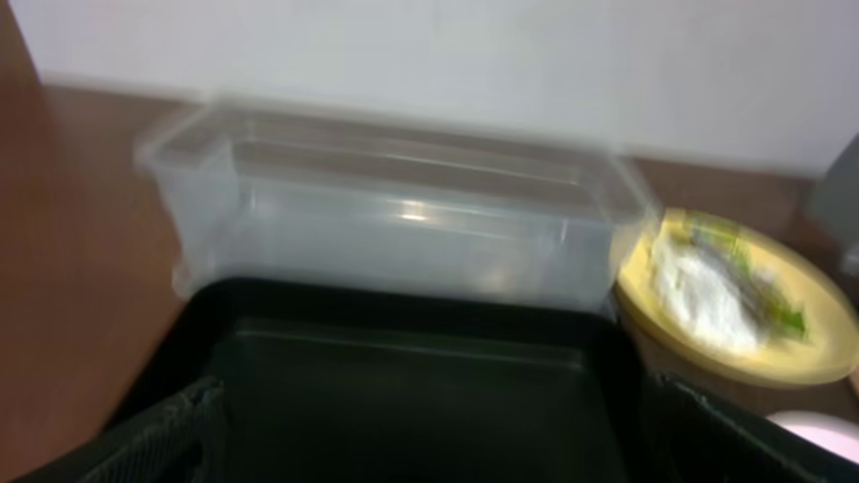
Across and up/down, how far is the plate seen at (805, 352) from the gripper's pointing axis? right 11 inches and down 6 inches
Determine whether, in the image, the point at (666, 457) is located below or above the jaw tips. below
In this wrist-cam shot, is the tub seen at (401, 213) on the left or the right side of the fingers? left
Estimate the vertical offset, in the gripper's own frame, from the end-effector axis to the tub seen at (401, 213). down 1 inch
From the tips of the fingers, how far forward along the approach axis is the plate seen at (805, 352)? 7 inches
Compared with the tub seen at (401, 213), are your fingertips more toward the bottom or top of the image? bottom
